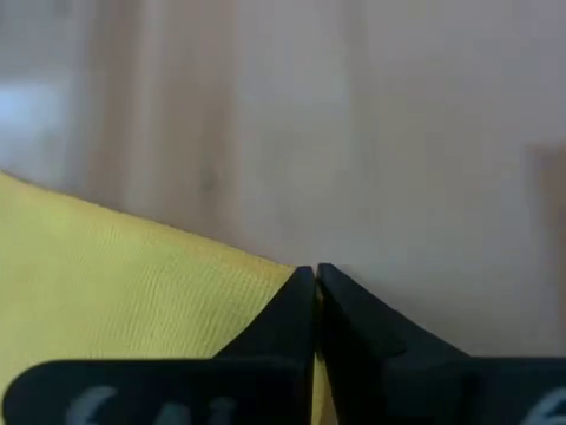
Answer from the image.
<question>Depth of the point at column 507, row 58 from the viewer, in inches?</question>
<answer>4.1</answer>
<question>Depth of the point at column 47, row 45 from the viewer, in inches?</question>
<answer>7.1</answer>
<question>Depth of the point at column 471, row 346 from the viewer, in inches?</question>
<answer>3.6</answer>
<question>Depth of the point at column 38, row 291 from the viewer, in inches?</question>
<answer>5.7</answer>
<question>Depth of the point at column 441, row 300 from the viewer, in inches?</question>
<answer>3.8</answer>
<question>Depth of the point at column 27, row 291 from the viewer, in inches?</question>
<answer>5.7</answer>
